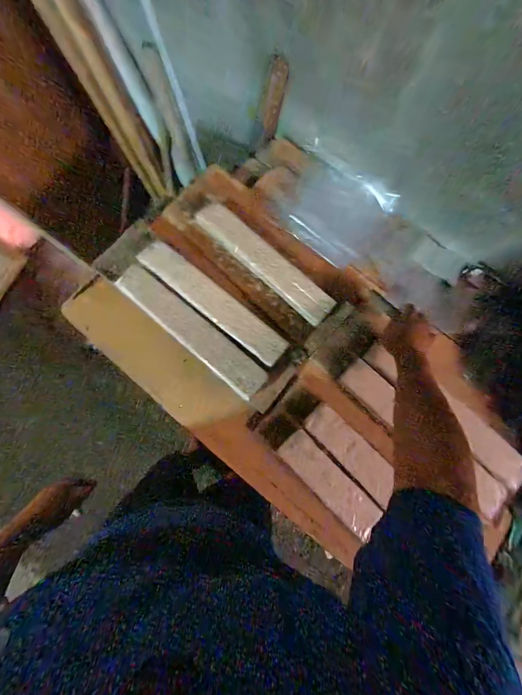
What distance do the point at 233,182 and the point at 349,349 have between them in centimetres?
52.0

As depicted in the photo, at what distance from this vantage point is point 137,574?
458mm

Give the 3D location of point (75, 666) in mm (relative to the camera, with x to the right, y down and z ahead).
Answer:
(-247, 425, 377)

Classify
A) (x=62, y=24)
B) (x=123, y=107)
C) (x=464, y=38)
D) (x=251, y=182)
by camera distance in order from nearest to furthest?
(x=464, y=38) < (x=251, y=182) < (x=62, y=24) < (x=123, y=107)

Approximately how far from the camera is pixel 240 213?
2.354 ft

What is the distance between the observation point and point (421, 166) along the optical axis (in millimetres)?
645

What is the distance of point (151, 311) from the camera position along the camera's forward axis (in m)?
0.558

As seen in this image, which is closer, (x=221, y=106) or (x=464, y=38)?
(x=464, y=38)

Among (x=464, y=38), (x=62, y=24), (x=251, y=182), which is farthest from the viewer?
(x=62, y=24)

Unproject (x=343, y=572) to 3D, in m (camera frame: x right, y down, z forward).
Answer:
(0.139, 0.378, 0.476)

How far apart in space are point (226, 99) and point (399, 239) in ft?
2.273

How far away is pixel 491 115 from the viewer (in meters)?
0.533

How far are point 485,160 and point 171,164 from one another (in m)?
1.074

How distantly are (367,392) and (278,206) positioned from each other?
50.7 centimetres

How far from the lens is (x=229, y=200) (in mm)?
721

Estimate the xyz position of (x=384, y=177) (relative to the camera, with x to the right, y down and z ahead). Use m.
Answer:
(0.301, -0.415, 0.688)

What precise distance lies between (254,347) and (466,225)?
537 millimetres

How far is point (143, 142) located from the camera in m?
1.138

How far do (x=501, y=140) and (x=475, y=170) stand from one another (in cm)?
5.5

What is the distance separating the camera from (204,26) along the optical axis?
0.778 m

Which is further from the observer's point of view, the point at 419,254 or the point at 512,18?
the point at 419,254

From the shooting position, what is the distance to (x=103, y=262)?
0.633m

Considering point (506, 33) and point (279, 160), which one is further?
point (279, 160)
